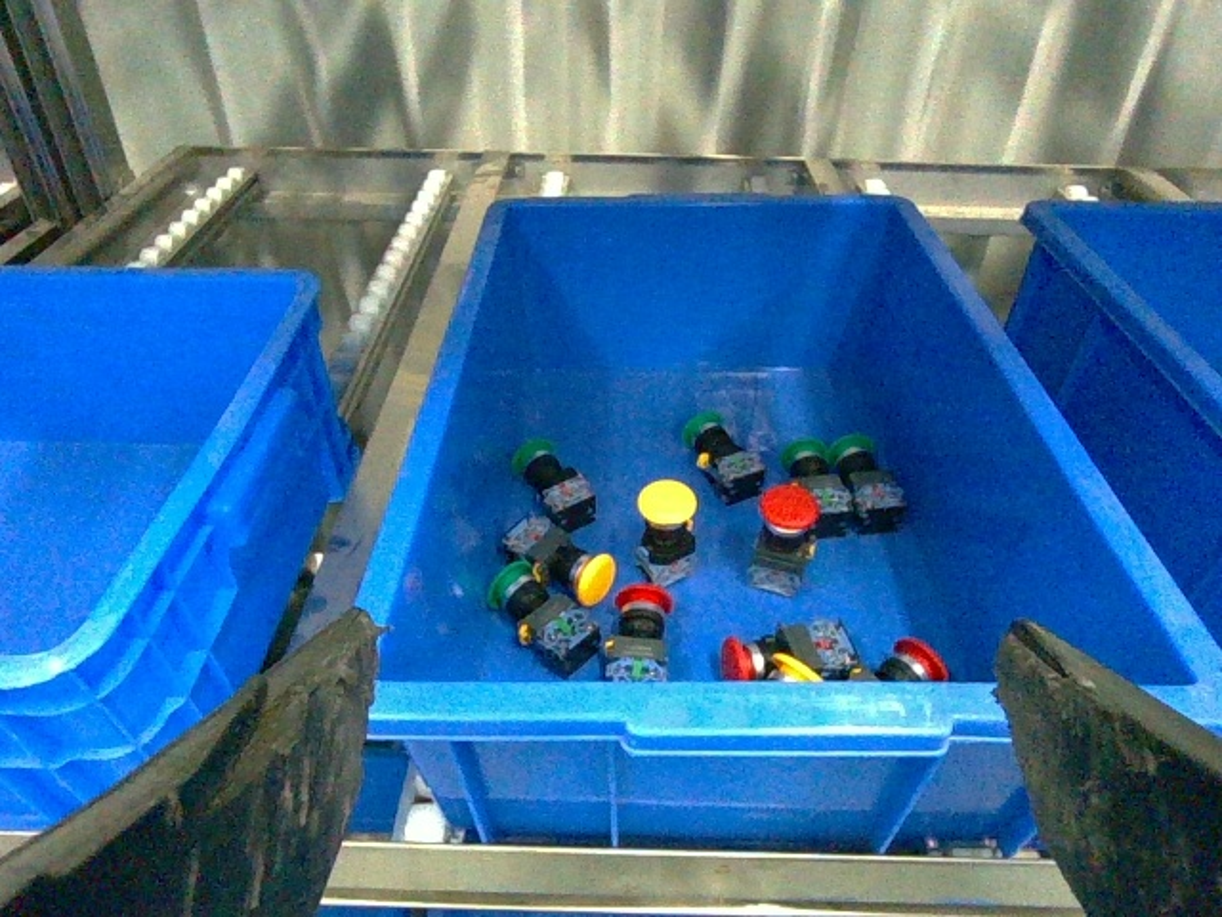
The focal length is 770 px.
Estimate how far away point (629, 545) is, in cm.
57.9
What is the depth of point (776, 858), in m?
0.391
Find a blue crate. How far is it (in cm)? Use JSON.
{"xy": [837, 335], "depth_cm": 73.6}
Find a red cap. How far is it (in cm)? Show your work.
Pixel: (787, 505)
Edge pixels: (760, 507), (818, 507)
Size in pixels = 818 - 760 = 58 px
Actual size ~ 4.0 cm
Depth = focal length * actual size / size in pixels = 770 * 4.0 / 58 = 53.1 cm
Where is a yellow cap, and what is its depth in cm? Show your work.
Pixel: (669, 501)
Edge pixels: (638, 502), (695, 502)
Size in pixels = 695 - 638 = 57 px
Actual size ~ 4.0 cm
Depth = focal length * actual size / size in pixels = 770 * 4.0 / 57 = 54.0 cm
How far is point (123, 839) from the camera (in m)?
0.061
